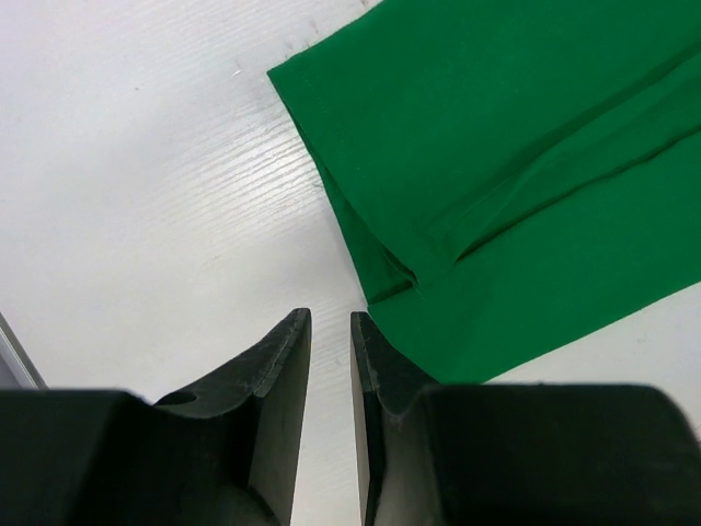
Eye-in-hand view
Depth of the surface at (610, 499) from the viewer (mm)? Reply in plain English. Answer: The surface at (610, 499) has a depth from the camera of 30 mm.
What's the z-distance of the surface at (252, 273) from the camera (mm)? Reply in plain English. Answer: In this image, the depth of the surface at (252, 273) is roughly 258 mm.
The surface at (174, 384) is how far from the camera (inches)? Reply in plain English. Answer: The camera sees the surface at (174, 384) at a depth of 10.7 in.
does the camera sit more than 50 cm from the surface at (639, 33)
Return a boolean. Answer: False
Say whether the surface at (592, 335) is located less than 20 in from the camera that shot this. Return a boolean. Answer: True
